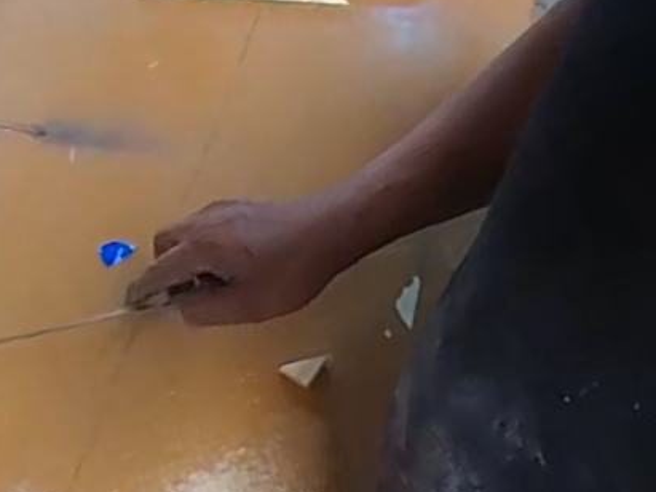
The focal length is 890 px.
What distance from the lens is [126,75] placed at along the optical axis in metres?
0.791

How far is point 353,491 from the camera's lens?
59.3 cm

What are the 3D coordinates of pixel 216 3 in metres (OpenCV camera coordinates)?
(-0.105, -0.227, 0.821)

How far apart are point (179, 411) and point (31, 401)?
0.347 ft

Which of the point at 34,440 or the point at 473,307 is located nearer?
the point at 473,307

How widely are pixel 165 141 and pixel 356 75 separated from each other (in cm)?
18.5

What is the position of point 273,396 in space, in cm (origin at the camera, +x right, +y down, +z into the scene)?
(-3.8, 10.4, 63.3)

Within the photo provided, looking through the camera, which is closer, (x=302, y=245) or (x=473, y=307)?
(x=473, y=307)

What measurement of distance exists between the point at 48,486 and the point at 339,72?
424mm

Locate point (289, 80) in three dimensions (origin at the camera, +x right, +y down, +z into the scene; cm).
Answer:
(-3.5, -15.1, 80.1)

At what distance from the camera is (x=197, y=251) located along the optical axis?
55.3 cm

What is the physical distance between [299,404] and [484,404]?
32.6 cm

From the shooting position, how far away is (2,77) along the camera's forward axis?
31.02 inches

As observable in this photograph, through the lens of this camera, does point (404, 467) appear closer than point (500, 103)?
Yes

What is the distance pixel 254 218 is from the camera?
21.31 inches

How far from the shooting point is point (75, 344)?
65.8 cm

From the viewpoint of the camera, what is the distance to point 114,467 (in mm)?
616

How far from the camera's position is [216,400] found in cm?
63.7

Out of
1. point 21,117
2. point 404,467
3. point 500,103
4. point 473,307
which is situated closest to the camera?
point 473,307

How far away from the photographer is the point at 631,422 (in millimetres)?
244

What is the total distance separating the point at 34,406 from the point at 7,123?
0.262 metres

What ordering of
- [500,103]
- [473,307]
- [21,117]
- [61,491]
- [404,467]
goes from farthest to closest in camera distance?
[21,117] → [61,491] → [500,103] → [404,467] → [473,307]

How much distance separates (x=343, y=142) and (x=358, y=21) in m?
0.115
